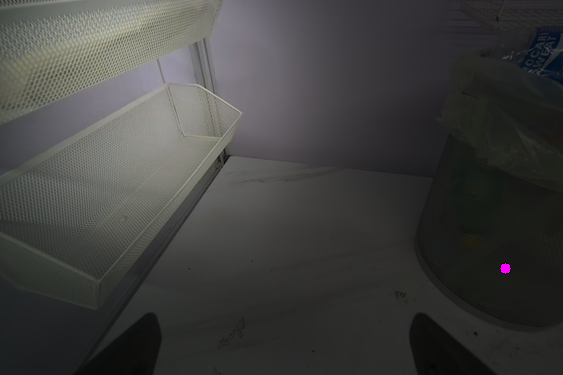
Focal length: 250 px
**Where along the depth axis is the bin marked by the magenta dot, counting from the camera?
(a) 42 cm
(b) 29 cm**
(b)

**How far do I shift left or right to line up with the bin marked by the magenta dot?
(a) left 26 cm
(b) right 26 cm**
(b)

